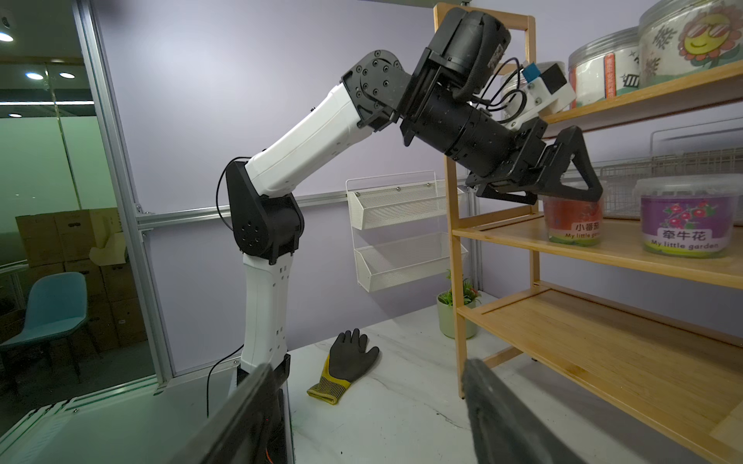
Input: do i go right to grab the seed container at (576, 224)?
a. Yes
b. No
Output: a
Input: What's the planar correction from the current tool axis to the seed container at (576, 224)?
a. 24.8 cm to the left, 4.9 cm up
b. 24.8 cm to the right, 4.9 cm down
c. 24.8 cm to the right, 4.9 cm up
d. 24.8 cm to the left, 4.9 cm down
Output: b
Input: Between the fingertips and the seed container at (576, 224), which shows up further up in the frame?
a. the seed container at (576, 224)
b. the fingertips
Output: a
